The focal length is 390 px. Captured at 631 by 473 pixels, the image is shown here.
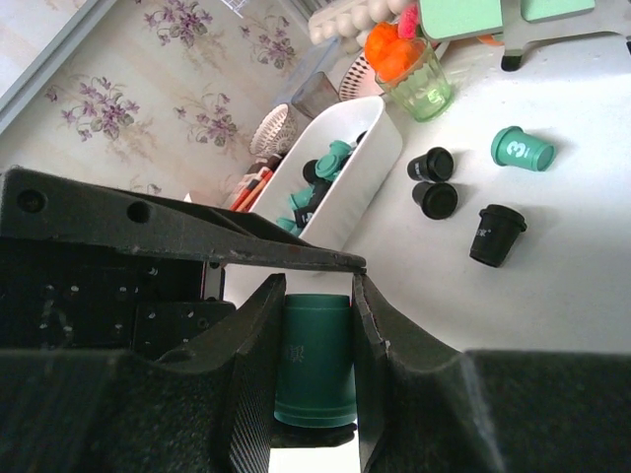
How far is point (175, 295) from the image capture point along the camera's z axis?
0.168 m

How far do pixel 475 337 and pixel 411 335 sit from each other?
23.0cm

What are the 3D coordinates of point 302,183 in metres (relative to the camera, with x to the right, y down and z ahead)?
(-0.024, -0.082, 0.576)

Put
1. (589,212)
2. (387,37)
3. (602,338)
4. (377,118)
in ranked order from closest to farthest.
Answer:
1. (602,338)
2. (589,212)
3. (377,118)
4. (387,37)

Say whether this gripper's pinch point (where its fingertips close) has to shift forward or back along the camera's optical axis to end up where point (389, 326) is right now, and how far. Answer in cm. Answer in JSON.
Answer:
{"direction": "back", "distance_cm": 5.7}

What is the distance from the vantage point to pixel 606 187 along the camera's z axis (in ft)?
0.925

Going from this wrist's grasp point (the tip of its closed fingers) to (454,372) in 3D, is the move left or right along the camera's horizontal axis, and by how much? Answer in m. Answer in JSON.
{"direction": "right", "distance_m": 0.019}

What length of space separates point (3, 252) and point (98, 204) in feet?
0.167

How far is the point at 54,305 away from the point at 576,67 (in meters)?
0.450

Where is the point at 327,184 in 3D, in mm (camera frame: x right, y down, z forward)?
(12, -71, 506)

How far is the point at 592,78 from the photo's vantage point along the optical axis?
34.6 centimetres

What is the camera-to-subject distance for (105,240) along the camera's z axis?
0.099 m

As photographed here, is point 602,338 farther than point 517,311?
No

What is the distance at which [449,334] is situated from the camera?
30.4cm

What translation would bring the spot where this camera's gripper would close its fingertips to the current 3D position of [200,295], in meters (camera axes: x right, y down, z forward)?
(-0.049, 0.008, 0.029)

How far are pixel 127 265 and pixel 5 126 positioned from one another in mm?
656

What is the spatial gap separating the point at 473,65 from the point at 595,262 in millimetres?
326

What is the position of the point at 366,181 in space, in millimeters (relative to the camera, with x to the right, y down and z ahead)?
(56, -66, 451)

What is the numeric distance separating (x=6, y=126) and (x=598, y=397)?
31.71 inches

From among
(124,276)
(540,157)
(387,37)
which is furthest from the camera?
(387,37)

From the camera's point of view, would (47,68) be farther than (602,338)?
Yes

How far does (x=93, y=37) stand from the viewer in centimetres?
65.5

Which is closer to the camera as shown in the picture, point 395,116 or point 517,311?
point 517,311

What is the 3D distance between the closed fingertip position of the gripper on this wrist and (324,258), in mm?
14

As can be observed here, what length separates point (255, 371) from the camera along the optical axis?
0.259ft

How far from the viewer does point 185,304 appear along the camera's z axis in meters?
0.168

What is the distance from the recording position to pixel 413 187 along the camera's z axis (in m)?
0.433
